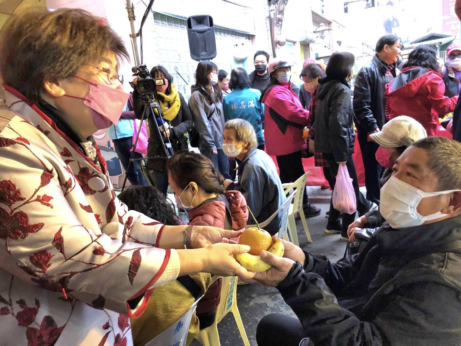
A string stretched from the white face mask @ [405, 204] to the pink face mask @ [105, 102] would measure 68.6 centimetres.
